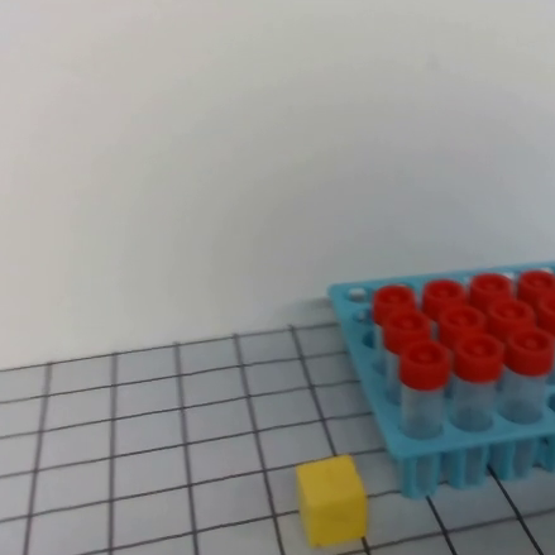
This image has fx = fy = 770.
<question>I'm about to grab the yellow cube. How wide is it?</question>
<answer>Maybe 1.7 inches.</answer>
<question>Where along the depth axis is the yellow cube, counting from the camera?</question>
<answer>It's 18.1 inches away.</answer>
